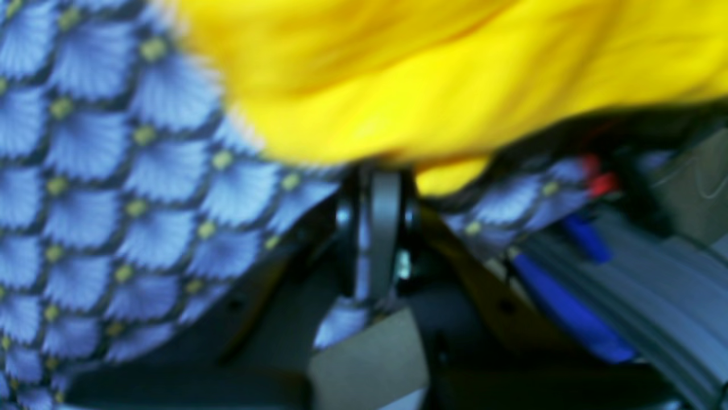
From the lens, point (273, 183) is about 11.7 cm away.
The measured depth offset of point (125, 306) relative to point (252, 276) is 6.1 cm.
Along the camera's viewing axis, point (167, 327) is 13.8 cm out.
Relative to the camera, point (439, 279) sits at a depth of 7.8 cm.
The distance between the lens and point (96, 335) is 13.4 cm.
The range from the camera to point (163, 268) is 12.7 cm.
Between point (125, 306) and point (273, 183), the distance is 8.7 cm.
